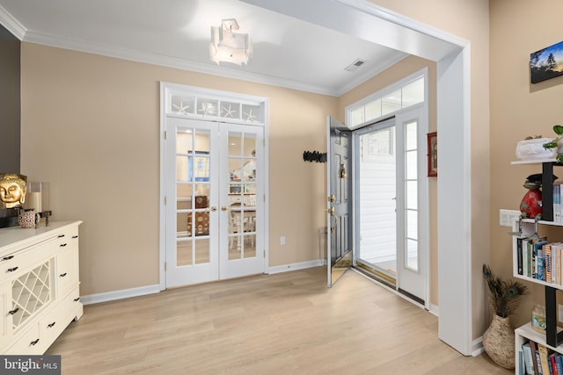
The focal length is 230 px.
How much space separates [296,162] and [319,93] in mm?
1188

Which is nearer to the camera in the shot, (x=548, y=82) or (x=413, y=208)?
(x=548, y=82)

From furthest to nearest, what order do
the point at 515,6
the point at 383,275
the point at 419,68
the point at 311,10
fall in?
the point at 383,275 → the point at 419,68 → the point at 515,6 → the point at 311,10

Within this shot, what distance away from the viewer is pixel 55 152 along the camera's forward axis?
2.46 meters

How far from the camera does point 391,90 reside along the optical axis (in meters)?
2.87

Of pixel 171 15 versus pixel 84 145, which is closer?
pixel 171 15

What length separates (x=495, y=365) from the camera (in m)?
1.66

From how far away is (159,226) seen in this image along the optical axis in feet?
9.34

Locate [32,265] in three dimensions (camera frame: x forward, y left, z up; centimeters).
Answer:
(161, 171, -54)

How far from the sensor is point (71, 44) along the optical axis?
2.49m

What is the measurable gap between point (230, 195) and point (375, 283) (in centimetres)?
224

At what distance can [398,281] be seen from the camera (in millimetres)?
2816

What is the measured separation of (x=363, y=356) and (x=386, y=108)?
106 inches

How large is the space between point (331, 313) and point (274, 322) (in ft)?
1.91

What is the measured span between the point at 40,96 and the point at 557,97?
4.34m

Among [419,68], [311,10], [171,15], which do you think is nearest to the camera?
[311,10]

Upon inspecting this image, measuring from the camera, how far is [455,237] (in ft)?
5.84

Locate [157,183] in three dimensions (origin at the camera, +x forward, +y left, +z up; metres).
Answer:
(2.85, 1.50, 0.05)

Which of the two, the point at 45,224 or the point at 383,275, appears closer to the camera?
the point at 45,224

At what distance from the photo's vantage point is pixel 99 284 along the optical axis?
2.59 m

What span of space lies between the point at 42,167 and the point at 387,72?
3995 millimetres

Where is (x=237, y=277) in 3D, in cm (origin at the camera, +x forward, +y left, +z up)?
(323, 61, -123)

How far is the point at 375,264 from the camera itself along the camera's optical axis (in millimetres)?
3549
